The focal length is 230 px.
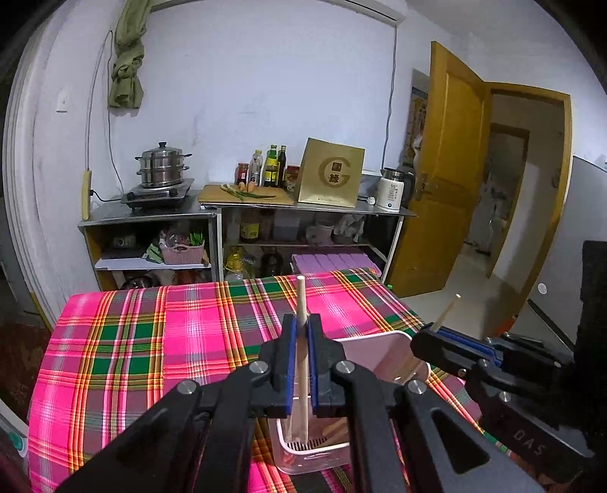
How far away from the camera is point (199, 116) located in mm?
1083

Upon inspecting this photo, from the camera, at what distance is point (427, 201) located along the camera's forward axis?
1334 mm

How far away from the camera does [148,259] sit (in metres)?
1.007

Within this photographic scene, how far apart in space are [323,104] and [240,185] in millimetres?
759

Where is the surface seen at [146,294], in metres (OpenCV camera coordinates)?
(-0.322, 0.071, 0.410)

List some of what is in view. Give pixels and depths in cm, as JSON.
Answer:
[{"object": "plaid tablecloth", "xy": [151, 341], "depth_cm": 31.5}]

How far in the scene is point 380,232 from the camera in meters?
1.529

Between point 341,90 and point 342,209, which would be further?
point 341,90

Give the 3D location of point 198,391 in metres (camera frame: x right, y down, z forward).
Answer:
(-0.034, 0.044, 0.064)

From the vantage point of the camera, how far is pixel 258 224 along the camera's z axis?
138.5 cm

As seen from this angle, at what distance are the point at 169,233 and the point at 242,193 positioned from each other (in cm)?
40.9

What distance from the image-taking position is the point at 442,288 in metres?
1.933

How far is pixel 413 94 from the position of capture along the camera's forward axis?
1.295m

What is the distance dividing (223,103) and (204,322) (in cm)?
127.7

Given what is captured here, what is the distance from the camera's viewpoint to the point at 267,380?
0.251ft

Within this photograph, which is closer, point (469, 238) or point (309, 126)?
point (309, 126)

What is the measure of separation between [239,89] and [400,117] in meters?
1.148

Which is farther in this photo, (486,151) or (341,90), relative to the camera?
(486,151)
